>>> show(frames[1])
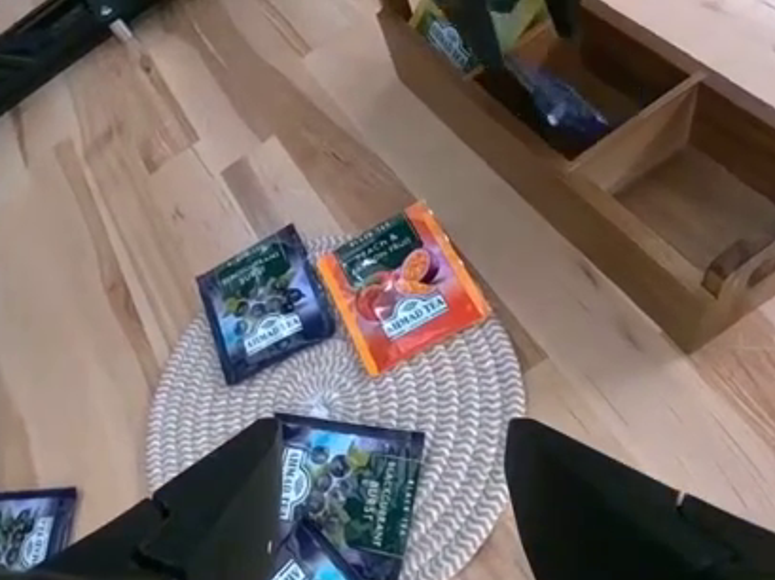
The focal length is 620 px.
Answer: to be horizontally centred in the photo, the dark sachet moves right.
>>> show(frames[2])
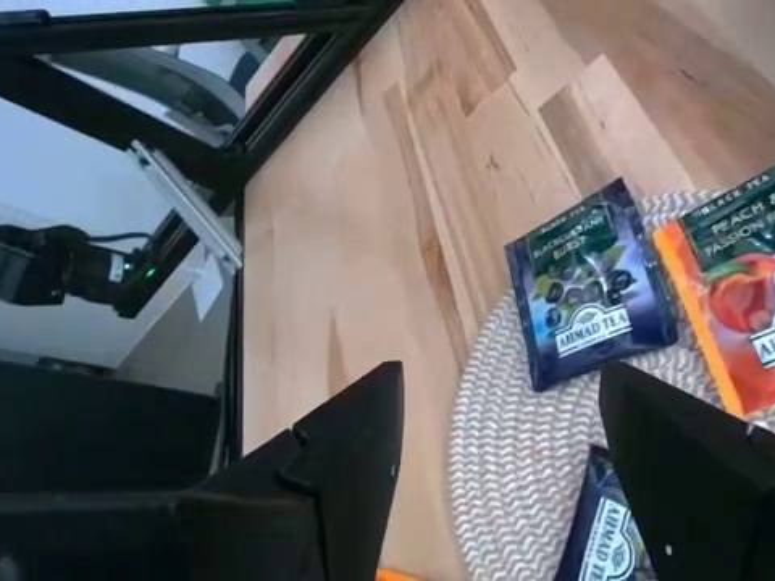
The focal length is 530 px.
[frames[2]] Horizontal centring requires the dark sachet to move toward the left.
